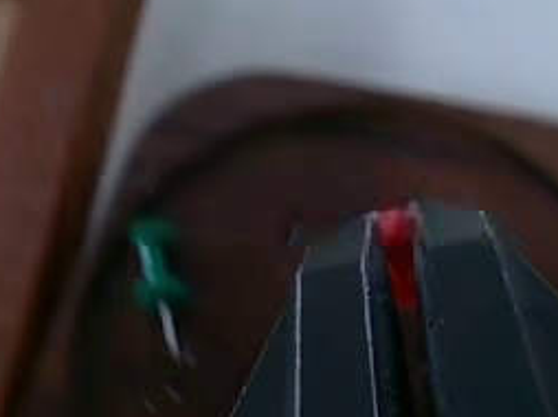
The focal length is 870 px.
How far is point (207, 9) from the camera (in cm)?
16.8
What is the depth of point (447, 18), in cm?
16.5
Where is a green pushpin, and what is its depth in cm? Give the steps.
Location: (159, 288)
Endpoints: (155, 217), (164, 333)
Span in pixels = sqrt((164 - 155)**2 + (333 - 217)**2) = 116 px
True span ~ 1.9 cm
Depth = focal length * true span / span in pixels = 870 * 1.9 / 116 = 14.2 cm
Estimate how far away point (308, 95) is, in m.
0.150
